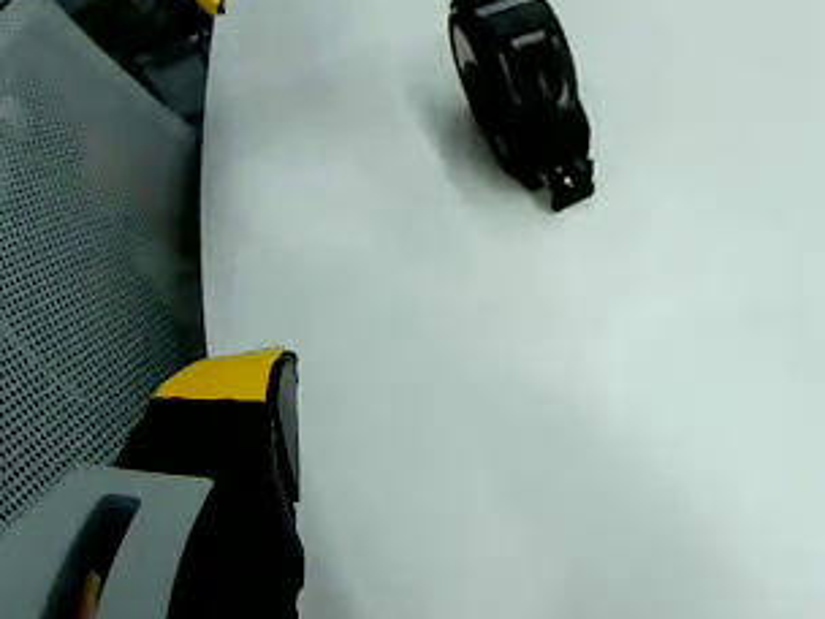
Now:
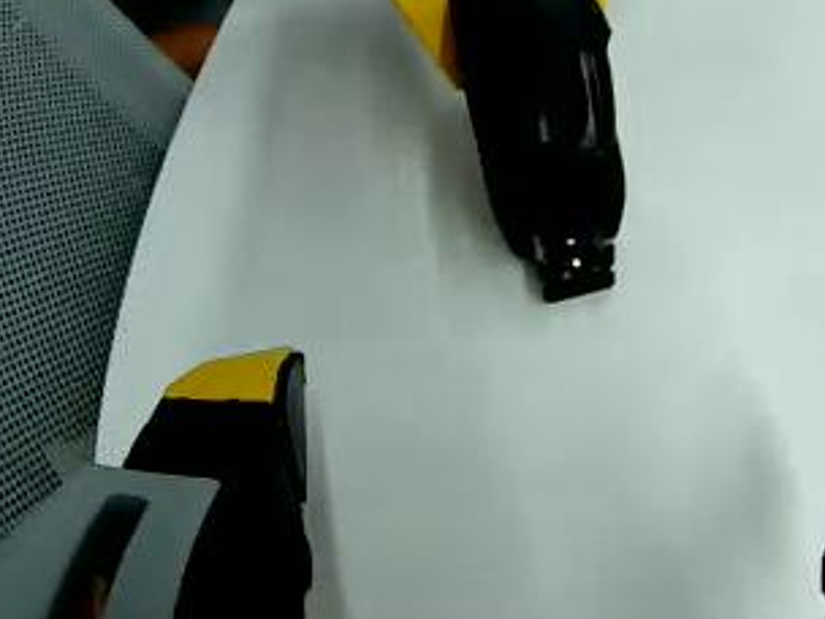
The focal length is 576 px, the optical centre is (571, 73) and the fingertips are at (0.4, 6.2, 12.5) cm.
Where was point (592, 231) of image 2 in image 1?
[579, 156]
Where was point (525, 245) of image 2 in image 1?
[530, 177]
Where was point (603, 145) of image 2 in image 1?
[572, 101]
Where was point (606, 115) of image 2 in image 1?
[572, 80]
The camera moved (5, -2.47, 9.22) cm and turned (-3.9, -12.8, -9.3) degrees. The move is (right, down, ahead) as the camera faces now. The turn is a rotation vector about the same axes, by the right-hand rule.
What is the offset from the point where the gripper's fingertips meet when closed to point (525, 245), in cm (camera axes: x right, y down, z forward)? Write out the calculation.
In image 1: (530, 177)
Lens distortion: small
With the camera's turn undone = (530, 177) rotated by (3.9, 12.8, 9.3) degrees = (646, 140)
Parallax in x = 646 - 525 = 121 px
Pixels from centre = 646 - 571 = 75 px
Depth = (focal length × move right - pixels from centre × move ahead) / parallax = (576 × 5 - 75 × 9.22) / 121 = (2880 - 691.5) / 121 = 2188.5 / 121 = 18.1 cm
Right of the camera ≈ -1.5 cm
Down from the camera ≈ 5.6 cm
Offset = (right, down, depth) - fingertips = (-1.5, 5.6, 18.1) - (0.4, 6.2, 12.5) = (-1.9, -0.6, 5.6) cm
Between the fingers? no
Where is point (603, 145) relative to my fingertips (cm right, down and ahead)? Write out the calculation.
In image 1: (572, 101)
Lens distortion: small
With the camera's turn undone = (572, 101) rotated by (3.9, 12.8, 9.3) degrees = (701, 72)
Parallax in x = 701 - 603 = 98 px
Pixels from centre = 701 - 571 = 130 px
Depth = (focal length × move right - pixels from centre × move ahead) / parallax = (576 × 5 - 130 × 9.22) / 98 = (2880 - 1198.6) / 98 = 1681.4 / 98 = 17.2 cm
Right of the camera = (x - centre x) × depth / focal length = (603 - 571) × 17.2 / 576 = 1.0 cm
Down from the camera = (y - centre y) × depth / focal length = (145 - 73) × 17.2 / 576 = 2.1 cm
Offset = (right, down, depth) - fingertips = (1.0, 2.1, 17.2) - (0.4, 6.2, 12.5) = (0.6, -4.1, 4.7) cm
Between the fingers? no
